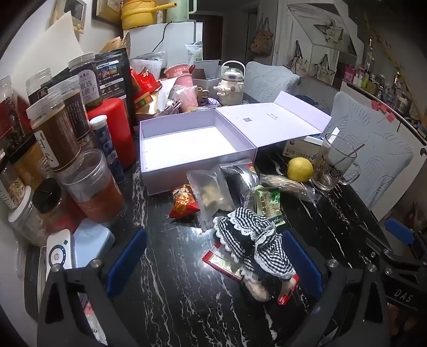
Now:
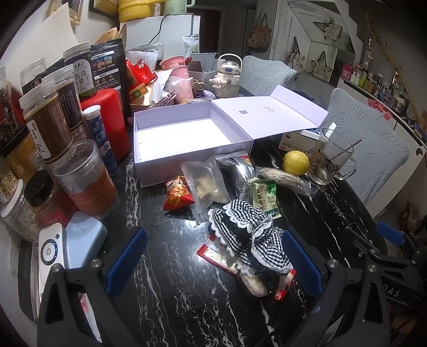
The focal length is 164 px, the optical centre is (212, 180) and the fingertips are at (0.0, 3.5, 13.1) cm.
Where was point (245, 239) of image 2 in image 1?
[249, 246]
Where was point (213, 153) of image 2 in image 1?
[218, 161]
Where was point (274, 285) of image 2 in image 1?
[276, 290]
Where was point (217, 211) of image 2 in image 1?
[222, 219]
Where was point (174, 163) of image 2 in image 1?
[180, 172]
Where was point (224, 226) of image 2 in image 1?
[229, 233]
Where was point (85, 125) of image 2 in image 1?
[92, 135]
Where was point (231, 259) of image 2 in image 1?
[235, 265]
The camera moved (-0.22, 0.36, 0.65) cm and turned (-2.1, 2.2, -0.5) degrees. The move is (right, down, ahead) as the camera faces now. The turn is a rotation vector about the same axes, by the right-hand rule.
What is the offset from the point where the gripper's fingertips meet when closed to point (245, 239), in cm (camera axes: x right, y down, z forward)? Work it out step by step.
Same point in image 1: (249, 246)
Lens distortion: small
Without the rotation = (249, 246) rotated by (2.1, -2.2, 0.5) degrees = (241, 239)
Disparity in x = 241 - 245 = -4 px, too small to triangulate
Depth by eye ~ 17.8 cm
Right of the camera ~ 3.8 cm
Down from the camera ~ 6.8 cm
Offset = (right, down, depth) - fingertips = (3.8, 6.8, 17.8) - (0.0, 3.5, 13.1) = (3.8, 3.3, 4.7) cm
If I closed now, would that point be between the fingertips? no
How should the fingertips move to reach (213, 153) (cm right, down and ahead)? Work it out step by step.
Same point in image 1: (218, 161)
Lens distortion: small
Without the rotation = (218, 161) rotated by (2.1, -2.2, 0.5) degrees = (212, 155)
Disparity in y = 155 - 153 = 2 px, too small to triangulate
Depth by eye ~ 29.1 cm
Right of the camera = (x - centre x) * depth / focal length = (213 - 212) * 29.1 / 164 = 0.2 cm
Down from the camera = (y - centre y) * depth / focal length = (153 - 180) * 29.1 / 164 = -4.8 cm
Offset = (right, down, depth) - fingertips = (0.2, -4.8, 29.1) - (0.0, 3.5, 13.1) = (0.2, -8.3, 16.0) cm
If I closed now, would that point be between the fingertips? no
